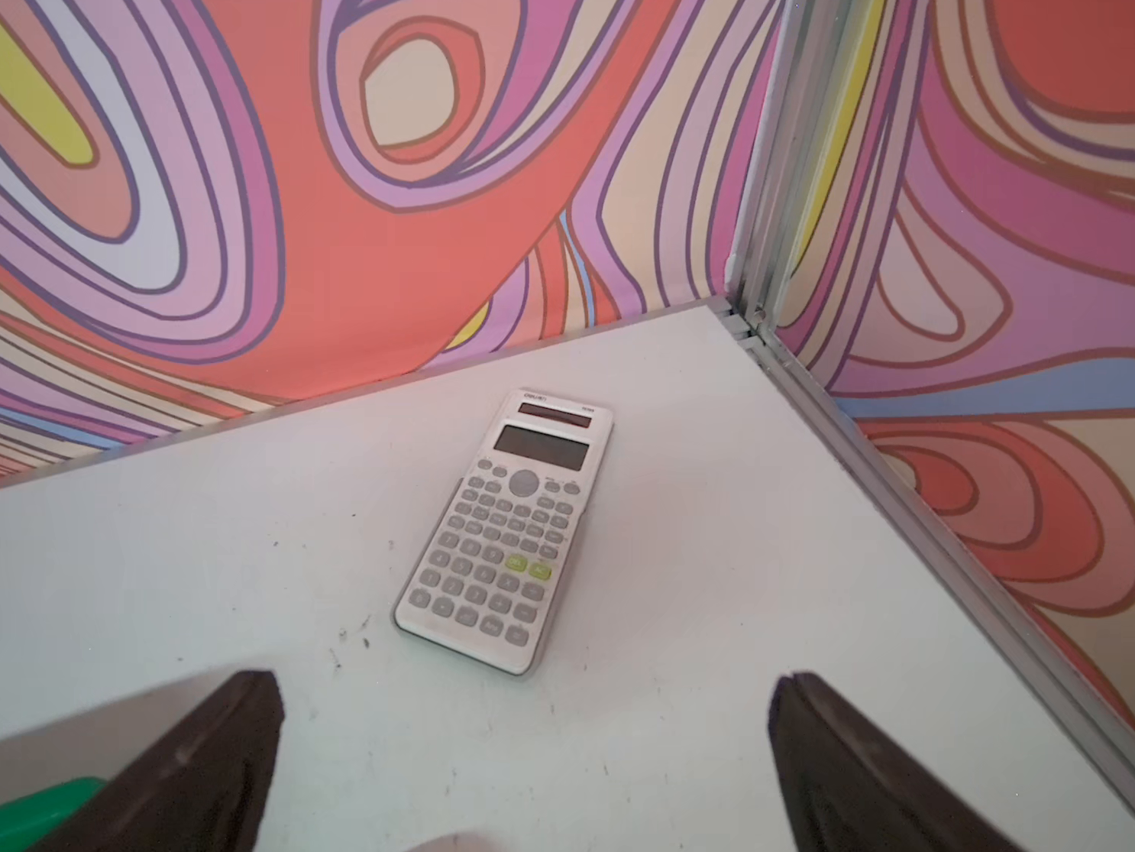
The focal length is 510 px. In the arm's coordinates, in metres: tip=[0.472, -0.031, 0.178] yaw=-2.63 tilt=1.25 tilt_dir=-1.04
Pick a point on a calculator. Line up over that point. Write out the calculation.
Calculator: pixel (509, 534)
Spot straight below the gripper: (570, 848)
Gap right in the image: about -0.030 m
Gap up in the image: about 0.133 m
Image right, in the arm's axes = (cos(yaw), sin(yaw)) = (cos(-2.63), sin(-2.63)) = (-0.872, -0.490)
Image up, in the arm's axes = (-sin(yaw), cos(yaw)) = (0.490, -0.872)
Move = gap right * image right + gap up * image up = -0.030 * (-0.872, -0.490) + 0.133 * (0.490, -0.872) = (0.091, -0.101) m
Target = tip + move = (0.472, -0.031) + (0.091, -0.101) = (0.563, -0.132) m
Length of the move = sqrt(0.091^2 + (-0.101)^2) = 0.136 m
Lined up before moving (within 0.02 m)? 0.136 >= 0.02, so no
